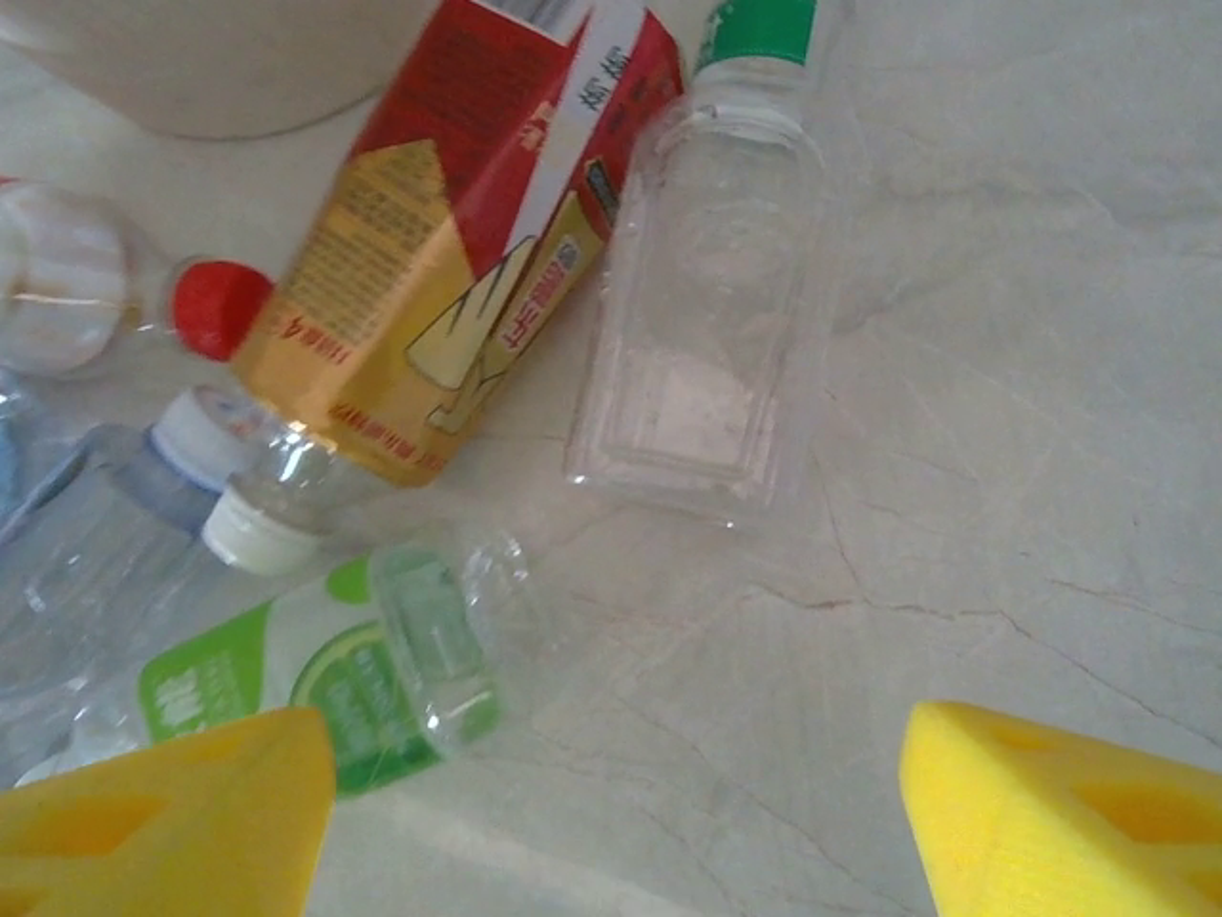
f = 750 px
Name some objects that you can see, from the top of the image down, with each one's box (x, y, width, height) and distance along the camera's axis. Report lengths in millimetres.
- clear plastic bottle: [565, 0, 254, 525], 175 mm
- red and gold carton: [233, 0, 449, 485], 180 mm
- white round container: [0, 0, 437, 138], 228 mm
- bottle with red cap: [0, 180, 271, 198], 255 mm
- clear plastic bottle: [0, 386, 262, 340], 217 mm
- clear plastic bottle: [202, 418, 189, 159], 208 mm
- clear plastic bottle: [23, 523, 525, 272], 182 mm

